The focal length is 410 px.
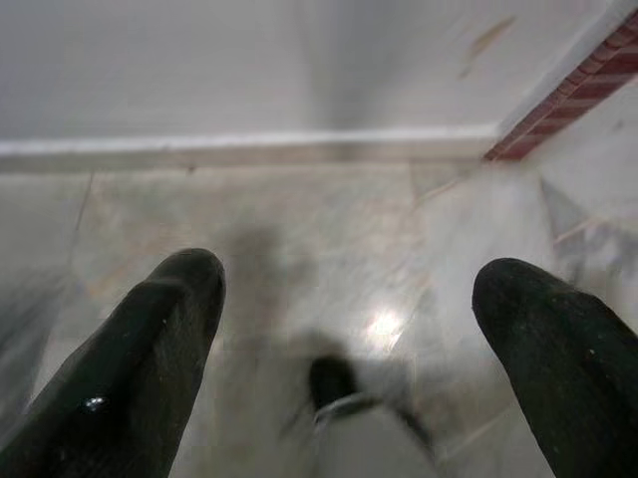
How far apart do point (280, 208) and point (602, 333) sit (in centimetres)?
64.7

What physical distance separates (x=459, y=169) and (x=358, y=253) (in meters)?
0.228

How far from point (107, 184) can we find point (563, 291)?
778 mm

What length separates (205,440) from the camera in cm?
63.7

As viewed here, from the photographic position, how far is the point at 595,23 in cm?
38.1

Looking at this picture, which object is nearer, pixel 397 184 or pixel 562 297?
pixel 562 297

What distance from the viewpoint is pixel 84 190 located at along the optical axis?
721 millimetres

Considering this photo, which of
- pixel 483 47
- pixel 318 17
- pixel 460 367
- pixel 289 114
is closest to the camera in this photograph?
pixel 318 17

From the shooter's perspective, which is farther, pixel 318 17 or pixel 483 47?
pixel 483 47

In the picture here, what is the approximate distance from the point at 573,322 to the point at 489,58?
444 mm

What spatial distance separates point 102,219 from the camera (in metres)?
0.710

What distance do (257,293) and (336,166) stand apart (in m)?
0.255

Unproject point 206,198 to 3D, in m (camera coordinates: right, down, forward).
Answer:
(-0.199, -0.068, 0.707)

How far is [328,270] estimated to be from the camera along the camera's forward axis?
2.227 ft

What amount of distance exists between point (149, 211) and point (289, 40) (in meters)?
0.434

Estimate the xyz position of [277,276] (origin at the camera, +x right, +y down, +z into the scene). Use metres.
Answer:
(-0.073, 0.065, 0.680)

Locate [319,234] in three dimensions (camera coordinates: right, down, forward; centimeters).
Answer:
(-0.3, -0.5, 69.0)

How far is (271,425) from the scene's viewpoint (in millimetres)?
638

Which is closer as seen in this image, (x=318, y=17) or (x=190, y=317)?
(x=190, y=317)

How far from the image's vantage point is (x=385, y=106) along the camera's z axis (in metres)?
0.538

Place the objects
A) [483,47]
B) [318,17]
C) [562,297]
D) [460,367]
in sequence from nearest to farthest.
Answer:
1. [562,297]
2. [318,17]
3. [483,47]
4. [460,367]

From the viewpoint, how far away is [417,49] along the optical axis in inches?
16.65

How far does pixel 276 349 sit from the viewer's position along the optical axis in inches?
25.94
